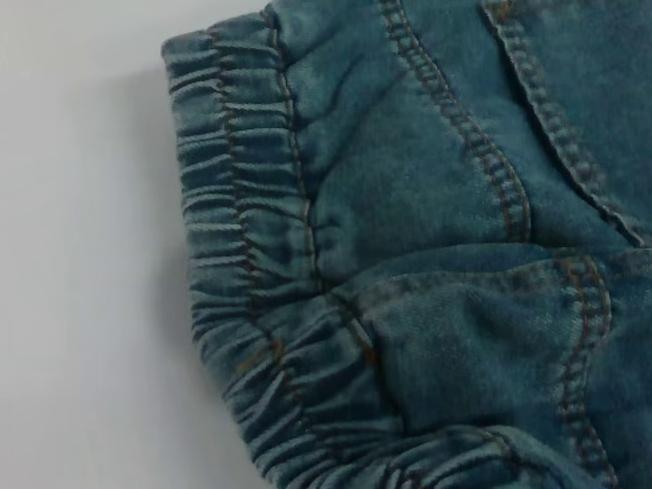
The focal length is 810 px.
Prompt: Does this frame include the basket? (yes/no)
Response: no

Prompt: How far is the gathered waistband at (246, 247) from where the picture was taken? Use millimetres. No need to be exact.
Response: 273 millimetres

